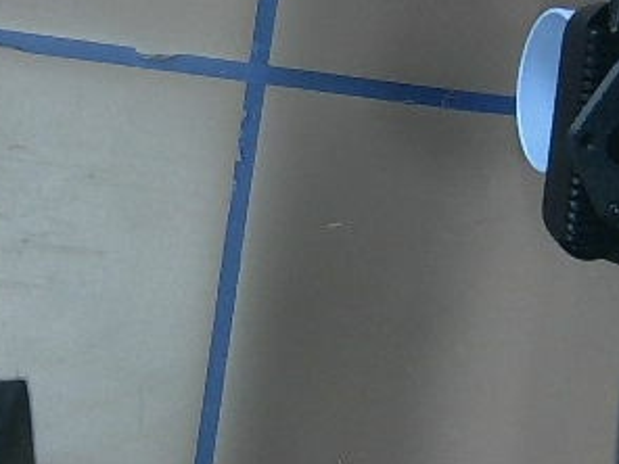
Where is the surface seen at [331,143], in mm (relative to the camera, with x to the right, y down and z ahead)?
(11, -46, 503)

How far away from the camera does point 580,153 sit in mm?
293

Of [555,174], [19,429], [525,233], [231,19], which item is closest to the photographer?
[19,429]

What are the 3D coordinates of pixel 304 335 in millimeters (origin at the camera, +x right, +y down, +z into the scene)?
(-3, 54, 517)

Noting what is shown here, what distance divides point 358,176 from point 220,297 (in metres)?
0.10

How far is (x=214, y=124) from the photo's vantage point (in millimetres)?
494

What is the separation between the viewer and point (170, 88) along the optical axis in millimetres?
488

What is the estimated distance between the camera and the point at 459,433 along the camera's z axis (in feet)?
1.75

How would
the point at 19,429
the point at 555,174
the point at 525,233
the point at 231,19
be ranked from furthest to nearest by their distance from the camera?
1. the point at 525,233
2. the point at 231,19
3. the point at 555,174
4. the point at 19,429

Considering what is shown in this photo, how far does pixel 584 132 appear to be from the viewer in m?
0.29

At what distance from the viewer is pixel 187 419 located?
517 mm

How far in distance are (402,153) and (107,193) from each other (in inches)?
6.10

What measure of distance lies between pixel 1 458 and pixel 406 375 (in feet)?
1.36

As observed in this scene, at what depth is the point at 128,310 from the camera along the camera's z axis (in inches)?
19.89

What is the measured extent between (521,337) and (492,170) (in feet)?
0.30

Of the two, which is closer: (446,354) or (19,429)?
(19,429)

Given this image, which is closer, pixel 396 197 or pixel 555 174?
pixel 555 174

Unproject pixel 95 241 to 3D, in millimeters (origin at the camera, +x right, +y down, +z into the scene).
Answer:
(-111, 5, 498)

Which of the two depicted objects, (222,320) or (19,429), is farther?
(222,320)

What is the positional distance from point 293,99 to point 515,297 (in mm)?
158

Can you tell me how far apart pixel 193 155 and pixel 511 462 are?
0.778ft

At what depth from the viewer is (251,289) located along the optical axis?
51.0cm

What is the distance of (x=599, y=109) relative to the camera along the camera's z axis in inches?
11.42
